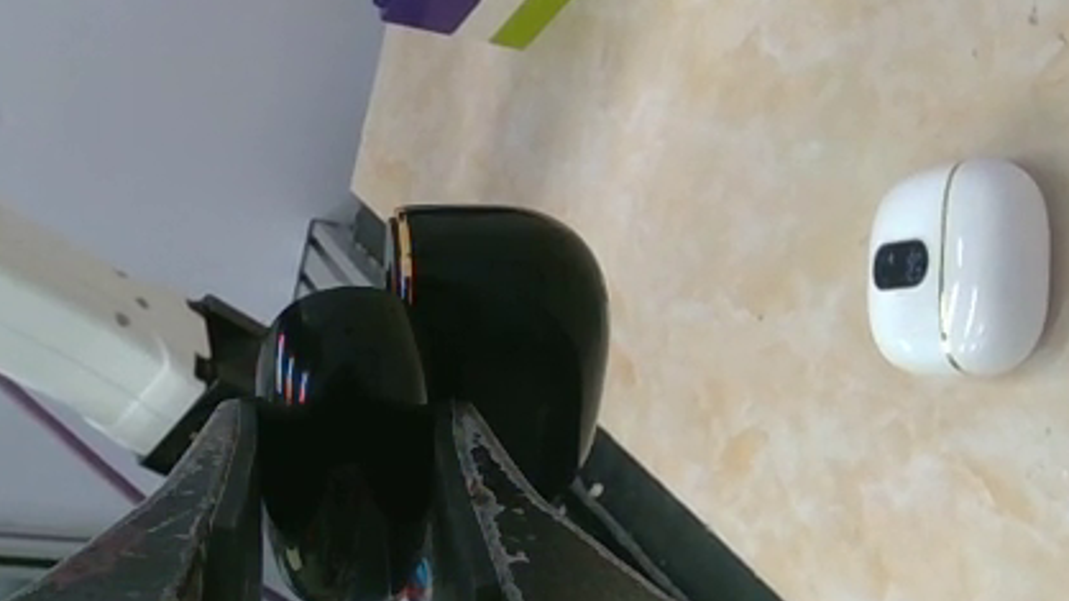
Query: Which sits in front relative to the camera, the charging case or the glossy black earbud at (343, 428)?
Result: The glossy black earbud, it seems.
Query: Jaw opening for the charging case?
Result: That'd be about 4.1 centimeters.
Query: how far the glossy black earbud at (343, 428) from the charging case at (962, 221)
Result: It comes to 19.6 centimeters.
